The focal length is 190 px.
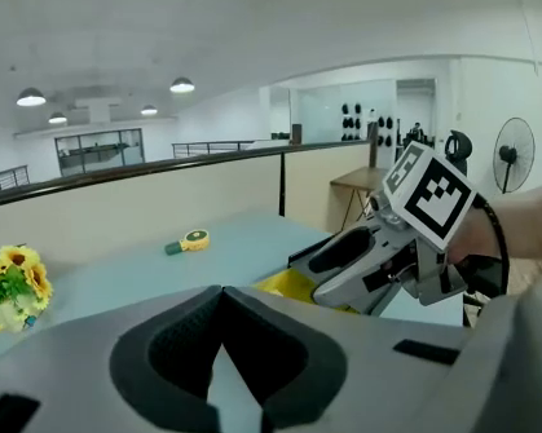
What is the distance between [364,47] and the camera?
7.360ft

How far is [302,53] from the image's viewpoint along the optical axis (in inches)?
108.48

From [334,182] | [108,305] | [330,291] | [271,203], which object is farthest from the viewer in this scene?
[334,182]

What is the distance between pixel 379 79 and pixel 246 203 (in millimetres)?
4837

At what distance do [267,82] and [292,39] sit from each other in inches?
37.89

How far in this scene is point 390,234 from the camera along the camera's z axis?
0.725 feet

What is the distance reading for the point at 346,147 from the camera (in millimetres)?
1721

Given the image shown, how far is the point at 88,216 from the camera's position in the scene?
1.371 ft

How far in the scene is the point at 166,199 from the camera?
607 mm

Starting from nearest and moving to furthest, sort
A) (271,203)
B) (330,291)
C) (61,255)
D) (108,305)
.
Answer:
1. (330,291)
2. (108,305)
3. (61,255)
4. (271,203)

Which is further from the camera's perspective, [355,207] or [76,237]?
[355,207]

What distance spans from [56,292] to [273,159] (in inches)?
40.31

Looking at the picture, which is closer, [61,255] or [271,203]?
[61,255]

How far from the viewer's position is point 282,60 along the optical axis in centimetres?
297.4

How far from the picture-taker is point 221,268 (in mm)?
521

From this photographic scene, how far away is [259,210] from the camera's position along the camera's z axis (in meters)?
0.922

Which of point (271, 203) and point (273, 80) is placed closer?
point (271, 203)

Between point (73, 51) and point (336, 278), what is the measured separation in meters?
5.296

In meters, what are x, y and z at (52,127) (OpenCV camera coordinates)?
(-6.168, -2.491, 2.996)

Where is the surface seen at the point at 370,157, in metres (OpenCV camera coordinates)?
(1.533, -0.850, 2.857)

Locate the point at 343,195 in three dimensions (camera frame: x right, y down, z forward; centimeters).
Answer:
(69.1, -18.5, 187.8)

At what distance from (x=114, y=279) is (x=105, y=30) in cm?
446.7

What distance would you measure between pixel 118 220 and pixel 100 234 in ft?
0.247
